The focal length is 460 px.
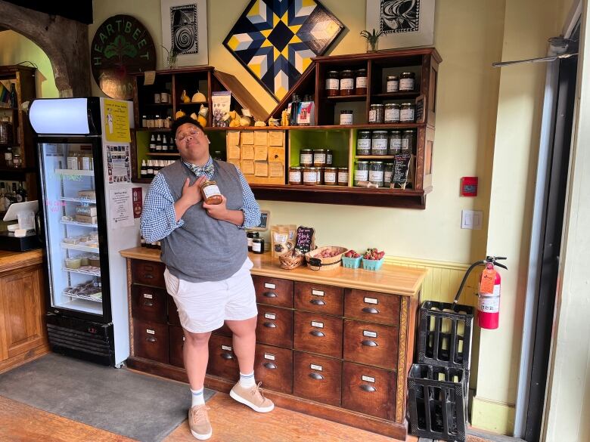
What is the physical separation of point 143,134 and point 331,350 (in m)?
2.15

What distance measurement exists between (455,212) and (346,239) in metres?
0.75

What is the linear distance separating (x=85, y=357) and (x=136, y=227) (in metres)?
1.07

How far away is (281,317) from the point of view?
2932 millimetres

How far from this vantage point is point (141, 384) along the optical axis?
322 centimetres

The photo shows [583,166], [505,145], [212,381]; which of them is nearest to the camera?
[583,166]

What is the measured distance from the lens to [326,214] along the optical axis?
328cm

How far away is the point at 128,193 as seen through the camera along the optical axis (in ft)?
11.4

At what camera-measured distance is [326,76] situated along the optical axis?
298 cm

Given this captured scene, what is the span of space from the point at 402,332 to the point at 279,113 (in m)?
1.62

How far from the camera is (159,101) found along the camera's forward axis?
11.5ft

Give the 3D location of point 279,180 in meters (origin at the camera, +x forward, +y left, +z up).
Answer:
(3.07, 0.10, 0.27)

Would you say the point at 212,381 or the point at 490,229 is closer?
the point at 490,229

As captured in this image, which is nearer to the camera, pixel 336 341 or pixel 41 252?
pixel 336 341

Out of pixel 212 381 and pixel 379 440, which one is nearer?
pixel 379 440

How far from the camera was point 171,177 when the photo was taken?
2537 mm

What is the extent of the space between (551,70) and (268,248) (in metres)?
2.12

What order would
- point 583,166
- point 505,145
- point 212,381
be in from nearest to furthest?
point 583,166
point 505,145
point 212,381

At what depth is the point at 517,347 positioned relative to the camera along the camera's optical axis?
2.71 m

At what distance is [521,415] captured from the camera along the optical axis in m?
2.70

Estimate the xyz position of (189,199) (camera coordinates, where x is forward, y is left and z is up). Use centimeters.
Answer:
(248, 57, 12)

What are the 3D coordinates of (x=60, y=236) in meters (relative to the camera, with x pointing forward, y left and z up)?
(3.70, 1.88, -0.13)

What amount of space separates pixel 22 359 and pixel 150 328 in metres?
1.06
